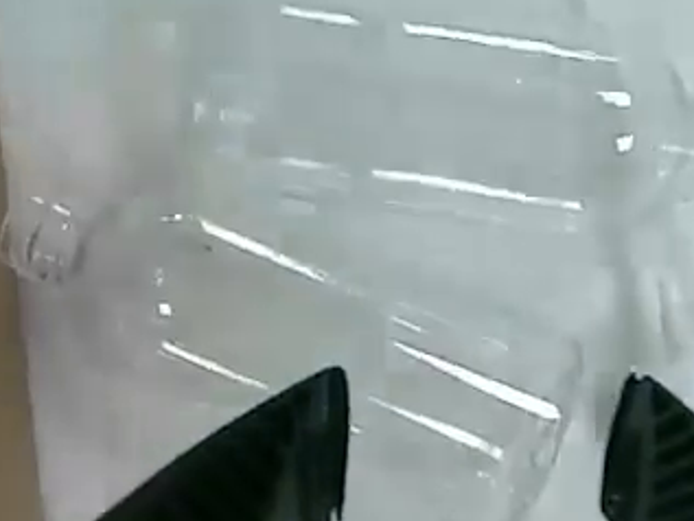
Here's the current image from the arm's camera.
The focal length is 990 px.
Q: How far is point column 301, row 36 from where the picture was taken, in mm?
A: roughly 219 mm
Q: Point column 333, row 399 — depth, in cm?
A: roughly 13.5 cm
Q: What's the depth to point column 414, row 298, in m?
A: roughly 0.215 m
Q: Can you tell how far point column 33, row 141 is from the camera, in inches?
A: roughly 8.6 in
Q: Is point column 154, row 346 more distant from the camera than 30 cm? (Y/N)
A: N
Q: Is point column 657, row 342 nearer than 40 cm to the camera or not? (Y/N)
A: Y
